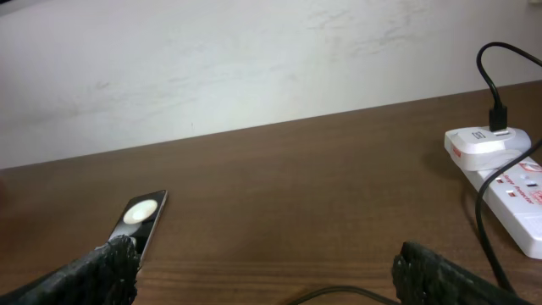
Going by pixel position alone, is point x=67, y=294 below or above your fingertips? Point x=67, y=294 appears below the fingertips in the shot.
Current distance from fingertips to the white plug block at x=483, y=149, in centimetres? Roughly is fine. The white plug block at x=483, y=149 is located 32cm from the end effector's fingertips.
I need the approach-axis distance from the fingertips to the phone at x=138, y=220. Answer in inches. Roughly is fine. The forward distance from the fingertips along the approach axis to the phone at x=138, y=220 is 10in.
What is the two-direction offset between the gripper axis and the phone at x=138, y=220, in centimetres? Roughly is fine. The sideways and vertical offset from the gripper's axis to the phone at x=138, y=220 is 20cm left and 20cm down.
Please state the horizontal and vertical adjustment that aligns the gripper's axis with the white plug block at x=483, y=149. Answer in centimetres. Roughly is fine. To center the white plug block at x=483, y=149 on the tool axis, the gripper moves 24cm right and 5cm down.
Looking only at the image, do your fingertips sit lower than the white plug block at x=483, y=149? Yes.
